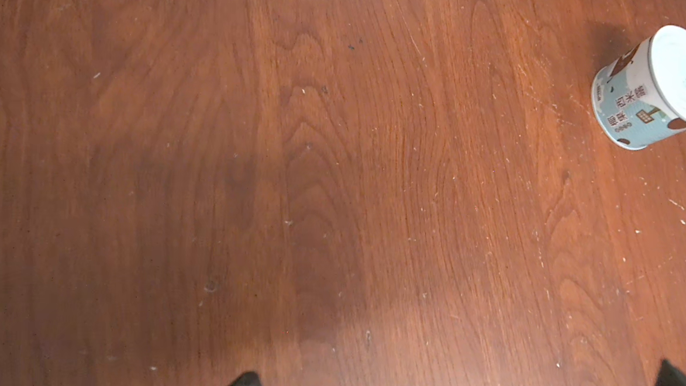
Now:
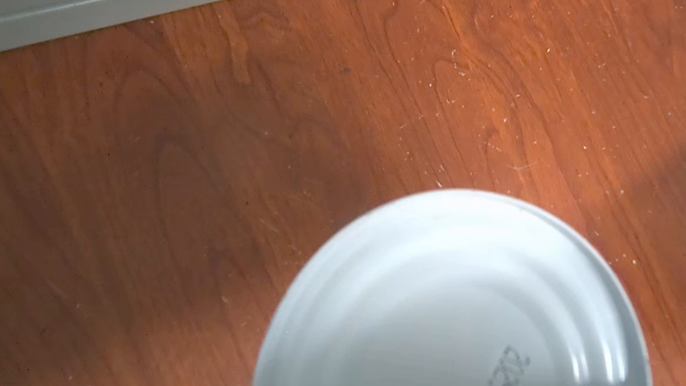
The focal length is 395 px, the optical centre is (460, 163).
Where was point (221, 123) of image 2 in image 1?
[508, 6]
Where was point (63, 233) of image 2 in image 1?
[425, 19]
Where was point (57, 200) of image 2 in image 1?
[425, 1]
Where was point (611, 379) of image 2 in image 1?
moved
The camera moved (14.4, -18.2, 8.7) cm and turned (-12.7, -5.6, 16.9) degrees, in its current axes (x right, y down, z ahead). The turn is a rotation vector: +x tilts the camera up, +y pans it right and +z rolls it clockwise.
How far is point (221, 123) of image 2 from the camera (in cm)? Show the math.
Same point in image 1: (508, 6)
Lens distortion: small, but non-square pixels can throw off triangulation
Estimated depth ~ 20.3 cm
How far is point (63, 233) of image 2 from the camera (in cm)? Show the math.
Same point in image 1: (425, 19)
Lens distortion: small, but non-square pixels can throw off triangulation
Estimated depth ~ 17.9 cm
